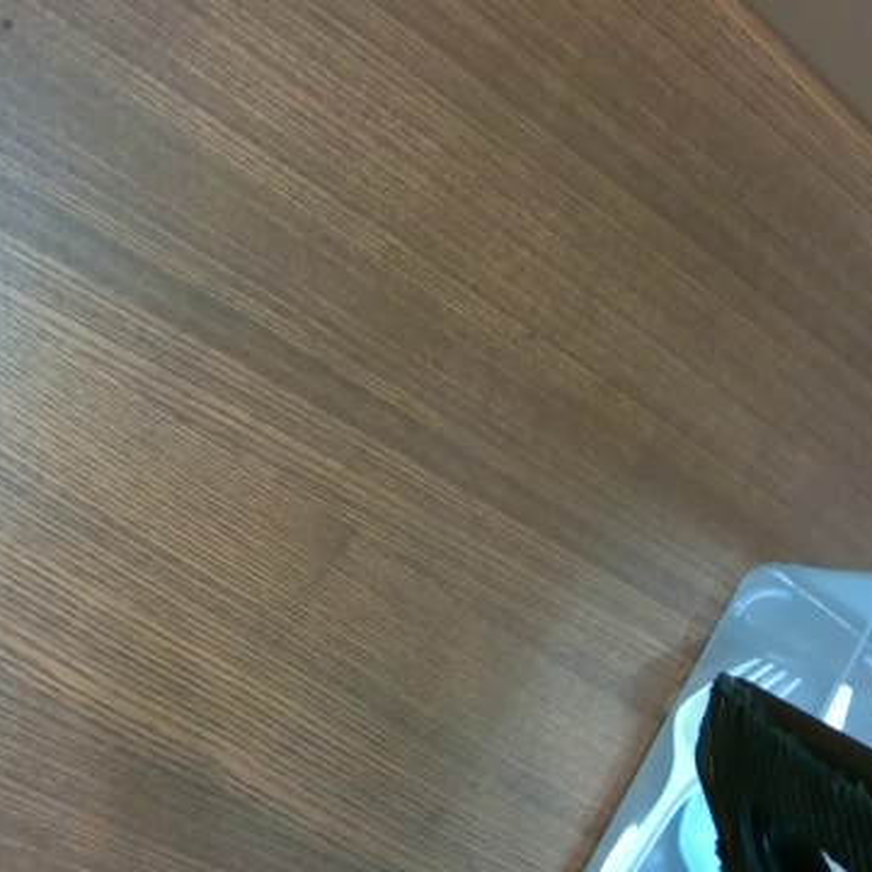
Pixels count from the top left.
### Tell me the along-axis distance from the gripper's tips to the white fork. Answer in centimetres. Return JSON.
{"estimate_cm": 15.0}

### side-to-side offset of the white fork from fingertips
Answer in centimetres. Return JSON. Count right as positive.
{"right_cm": 14.0}

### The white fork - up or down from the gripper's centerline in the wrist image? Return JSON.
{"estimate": "down"}

